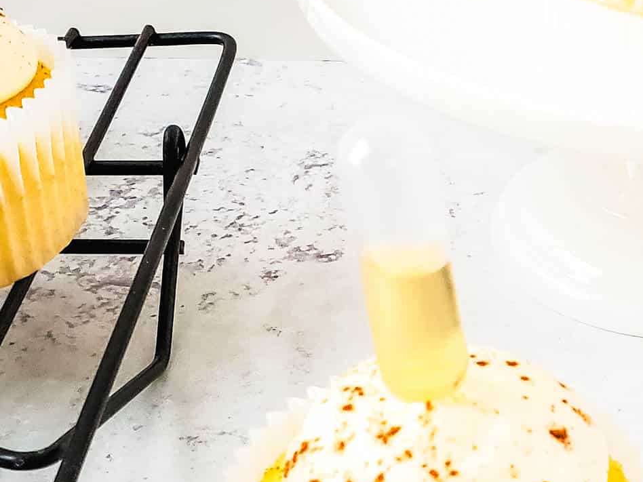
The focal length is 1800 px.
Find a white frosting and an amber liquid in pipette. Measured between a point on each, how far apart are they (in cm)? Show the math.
White frosting: at (446, 478), depth ≈ 28.3 cm
Amber liquid in pipette: at (415, 320), depth ≈ 26.9 cm
Difference in the image plane ≈ 2.5 cm
Depth difference = 28.3 - 26.9 = 1.4 cm
Straight-line distance = √(difference in the image plane² + depth difference²) = √(2.5² + 1.4²) = 2.9 cm
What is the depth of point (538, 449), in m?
0.289
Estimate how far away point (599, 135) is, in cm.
33.5
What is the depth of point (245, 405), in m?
0.383
